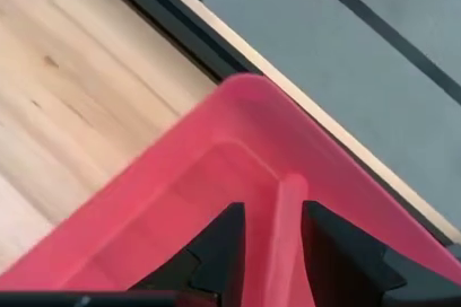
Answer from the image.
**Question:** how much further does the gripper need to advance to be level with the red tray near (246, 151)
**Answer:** 0.13 meters or so.

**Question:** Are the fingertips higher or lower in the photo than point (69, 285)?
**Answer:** In the photo, the fingertips appear higher than point (69, 285).

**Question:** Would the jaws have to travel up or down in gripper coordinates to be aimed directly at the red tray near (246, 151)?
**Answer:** You'd move down.

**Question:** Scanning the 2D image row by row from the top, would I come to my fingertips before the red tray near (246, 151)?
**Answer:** No.

